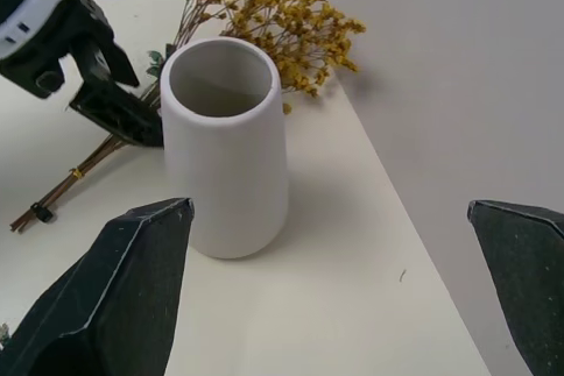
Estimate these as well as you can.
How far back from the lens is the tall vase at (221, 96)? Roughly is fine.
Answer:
25 centimeters
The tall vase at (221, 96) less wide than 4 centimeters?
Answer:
nope
